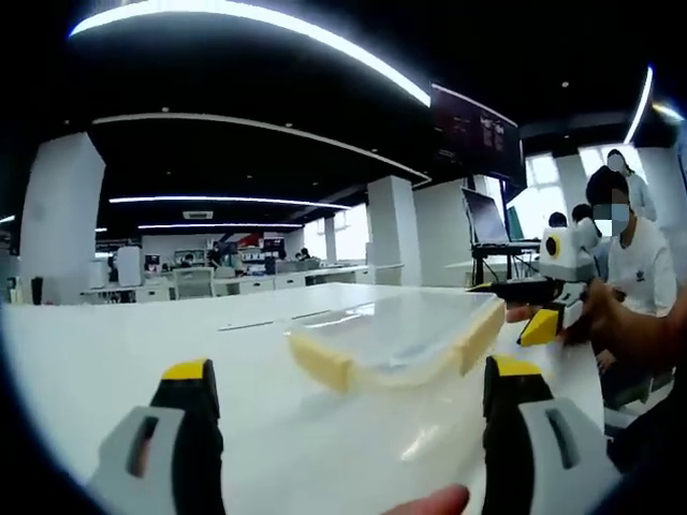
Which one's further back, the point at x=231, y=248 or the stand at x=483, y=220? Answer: point at x=231, y=248
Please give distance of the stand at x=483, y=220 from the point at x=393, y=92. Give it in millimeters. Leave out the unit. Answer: 2364
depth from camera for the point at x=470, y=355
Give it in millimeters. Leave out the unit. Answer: 113
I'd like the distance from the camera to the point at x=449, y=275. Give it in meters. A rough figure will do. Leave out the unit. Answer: 4.47
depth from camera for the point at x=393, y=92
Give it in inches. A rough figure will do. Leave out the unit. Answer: 88
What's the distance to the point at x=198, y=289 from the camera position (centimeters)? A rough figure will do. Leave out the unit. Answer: 185
